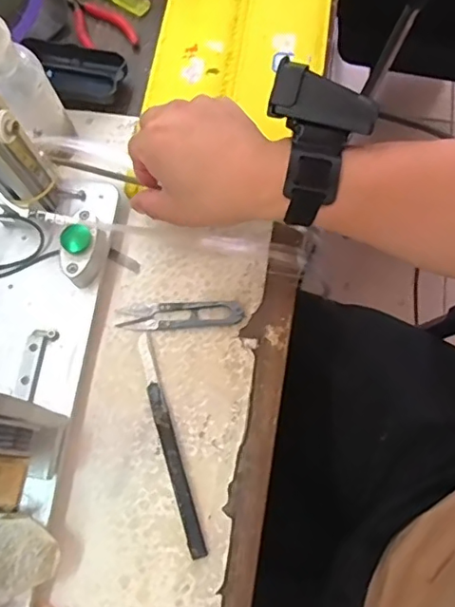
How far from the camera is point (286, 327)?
44.2 cm

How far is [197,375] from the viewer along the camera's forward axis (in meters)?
0.435

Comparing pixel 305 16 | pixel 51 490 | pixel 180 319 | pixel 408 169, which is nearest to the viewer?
pixel 408 169

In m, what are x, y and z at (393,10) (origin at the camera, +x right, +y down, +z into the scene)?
(0.243, -0.428, 0.759)

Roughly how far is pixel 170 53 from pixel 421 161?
291mm

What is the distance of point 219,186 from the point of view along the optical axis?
0.375 metres

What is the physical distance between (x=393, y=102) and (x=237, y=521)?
1.160m

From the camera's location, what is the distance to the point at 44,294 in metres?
0.437

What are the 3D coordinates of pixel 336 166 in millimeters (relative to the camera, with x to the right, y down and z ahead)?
(74, -93, 358)

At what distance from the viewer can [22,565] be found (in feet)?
1.243

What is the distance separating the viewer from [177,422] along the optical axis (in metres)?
0.424

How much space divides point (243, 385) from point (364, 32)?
65.0 centimetres

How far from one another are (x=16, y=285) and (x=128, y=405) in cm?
13.4

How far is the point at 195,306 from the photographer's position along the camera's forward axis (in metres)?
0.450

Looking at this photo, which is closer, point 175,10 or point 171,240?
point 171,240

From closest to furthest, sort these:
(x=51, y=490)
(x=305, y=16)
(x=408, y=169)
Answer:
(x=408, y=169), (x=51, y=490), (x=305, y=16)

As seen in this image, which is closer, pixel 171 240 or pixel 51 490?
pixel 51 490

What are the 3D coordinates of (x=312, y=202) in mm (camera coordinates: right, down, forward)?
(58, -70, 366)

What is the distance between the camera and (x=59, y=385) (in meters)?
0.418

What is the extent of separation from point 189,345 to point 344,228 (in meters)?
0.157

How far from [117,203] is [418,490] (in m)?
0.365

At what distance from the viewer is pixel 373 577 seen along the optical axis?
0.464m

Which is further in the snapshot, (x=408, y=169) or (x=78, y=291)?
(x=78, y=291)
